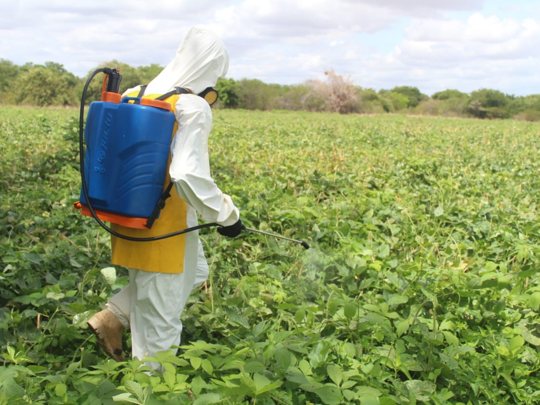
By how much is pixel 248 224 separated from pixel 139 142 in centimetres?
239

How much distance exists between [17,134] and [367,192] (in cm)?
658

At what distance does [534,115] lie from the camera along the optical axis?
41573 millimetres

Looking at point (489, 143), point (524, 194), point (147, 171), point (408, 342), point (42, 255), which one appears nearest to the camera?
point (147, 171)

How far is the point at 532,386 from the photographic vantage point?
2479 mm

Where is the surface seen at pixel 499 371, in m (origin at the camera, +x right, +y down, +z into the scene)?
(1.12, 0.83, 2.46)

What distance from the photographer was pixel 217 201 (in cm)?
221

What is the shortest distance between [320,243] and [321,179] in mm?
1900

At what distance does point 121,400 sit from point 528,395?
1859 millimetres

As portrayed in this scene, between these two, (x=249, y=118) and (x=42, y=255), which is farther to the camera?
(x=249, y=118)

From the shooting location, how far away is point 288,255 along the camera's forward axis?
12.9 ft

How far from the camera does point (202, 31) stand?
93.0 inches

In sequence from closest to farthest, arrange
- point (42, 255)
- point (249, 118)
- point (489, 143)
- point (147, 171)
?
point (147, 171)
point (42, 255)
point (489, 143)
point (249, 118)

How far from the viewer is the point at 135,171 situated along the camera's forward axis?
7.04ft

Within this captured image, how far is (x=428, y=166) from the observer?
716 cm

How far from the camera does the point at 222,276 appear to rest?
348 centimetres

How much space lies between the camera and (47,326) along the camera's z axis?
2667 millimetres

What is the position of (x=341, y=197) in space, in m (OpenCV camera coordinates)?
(0.79, -0.06, 5.54)

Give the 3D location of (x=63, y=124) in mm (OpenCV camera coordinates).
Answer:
(-5901, -2244, 14331)

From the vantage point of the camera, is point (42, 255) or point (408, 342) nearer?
point (408, 342)

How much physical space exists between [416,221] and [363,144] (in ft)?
20.9

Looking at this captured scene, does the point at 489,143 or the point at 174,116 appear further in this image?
the point at 489,143

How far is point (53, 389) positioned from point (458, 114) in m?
49.6
